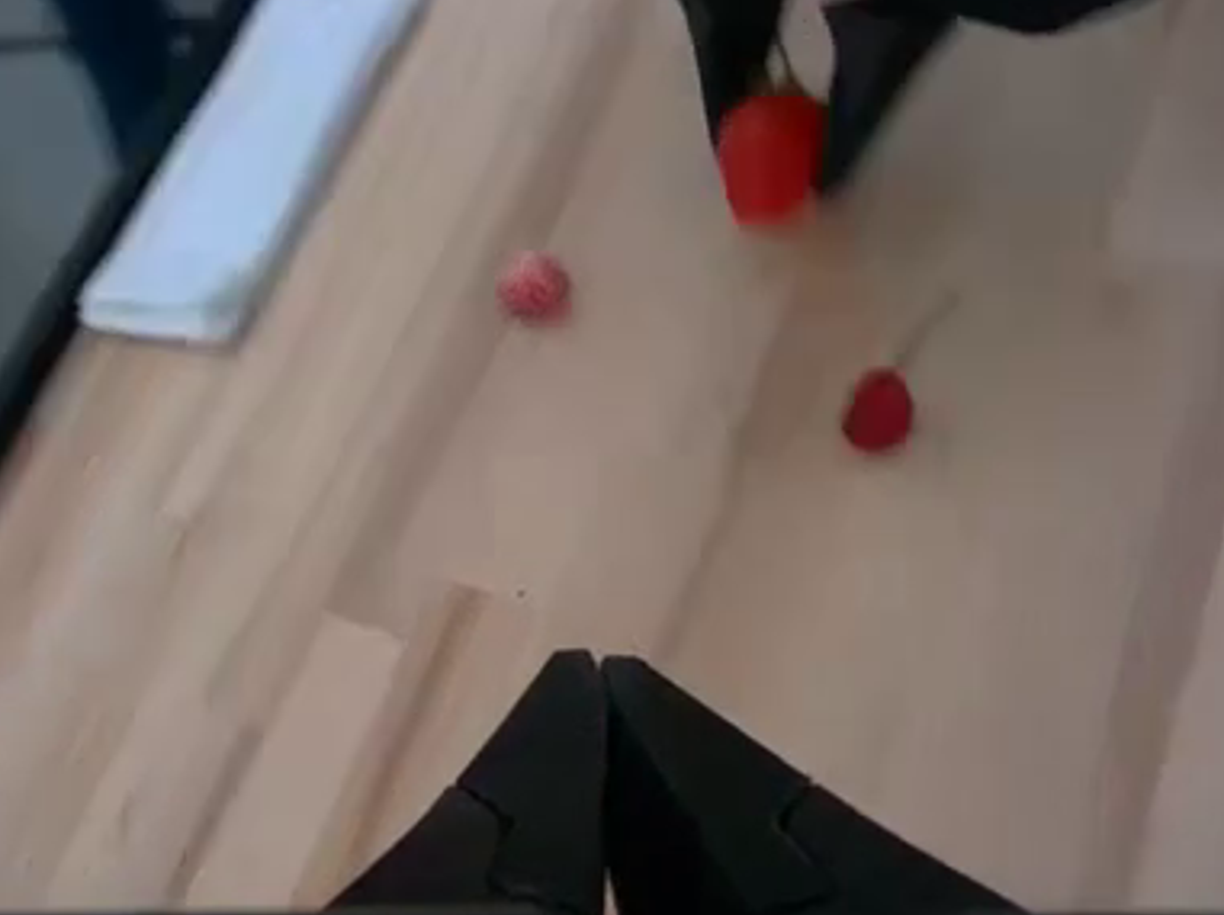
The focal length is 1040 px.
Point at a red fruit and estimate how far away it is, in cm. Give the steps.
Pixel: (769, 139)
Edges: (771, 94), (771, 223)
Apparent span = 223 - 94 = 129 px
Physical span: about 4.4 cm
Depth = focal length * physical span / apparent span = 1040 * 4.4 / 129 = 35.5 cm
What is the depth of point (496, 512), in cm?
39.0
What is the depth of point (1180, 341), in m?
0.305
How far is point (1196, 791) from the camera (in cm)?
25.8
